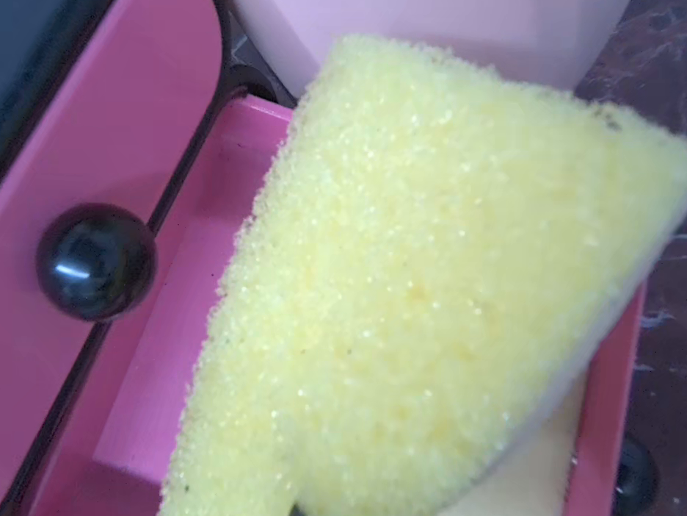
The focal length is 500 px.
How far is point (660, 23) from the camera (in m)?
0.289
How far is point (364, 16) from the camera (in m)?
0.149
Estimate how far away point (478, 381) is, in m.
0.073
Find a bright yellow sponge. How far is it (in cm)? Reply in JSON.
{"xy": [470, 208], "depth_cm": 8.0}
